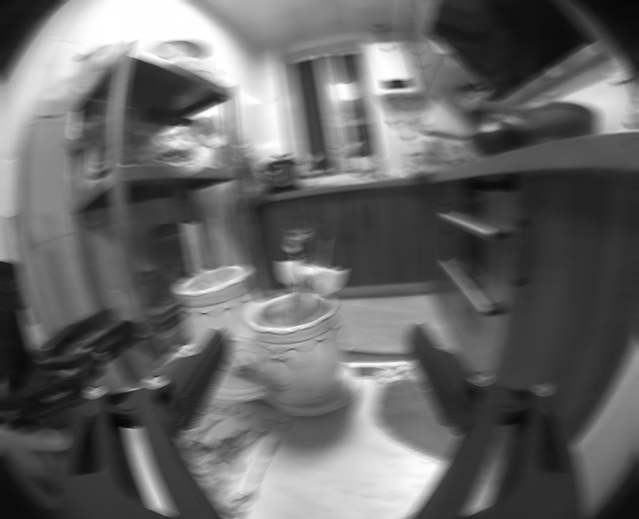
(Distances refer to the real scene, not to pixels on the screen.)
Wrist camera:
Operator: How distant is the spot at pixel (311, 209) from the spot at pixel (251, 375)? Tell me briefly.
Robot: approx 1.461 meters
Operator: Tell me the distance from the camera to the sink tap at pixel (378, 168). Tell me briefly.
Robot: About 1.814 meters.
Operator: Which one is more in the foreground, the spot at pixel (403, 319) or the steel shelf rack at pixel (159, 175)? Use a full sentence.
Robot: The closer one is the steel shelf rack at pixel (159, 175).
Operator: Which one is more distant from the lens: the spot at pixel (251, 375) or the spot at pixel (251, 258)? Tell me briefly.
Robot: The spot at pixel (251, 258) is the more distant one.
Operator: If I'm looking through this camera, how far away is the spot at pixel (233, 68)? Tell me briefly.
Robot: 1.379 meters.
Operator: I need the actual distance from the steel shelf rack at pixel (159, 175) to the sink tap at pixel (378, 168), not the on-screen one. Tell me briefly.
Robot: Best guess: 1.660 meters.
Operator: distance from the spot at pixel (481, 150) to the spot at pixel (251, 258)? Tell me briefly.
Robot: 1.120 meters
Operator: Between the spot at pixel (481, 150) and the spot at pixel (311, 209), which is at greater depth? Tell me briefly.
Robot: The spot at pixel (311, 209) is deeper.
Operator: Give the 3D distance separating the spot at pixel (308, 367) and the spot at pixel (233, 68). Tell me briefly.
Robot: That's roughly 2.102 meters.
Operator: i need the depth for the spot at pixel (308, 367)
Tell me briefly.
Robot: That's 0.201 meters.
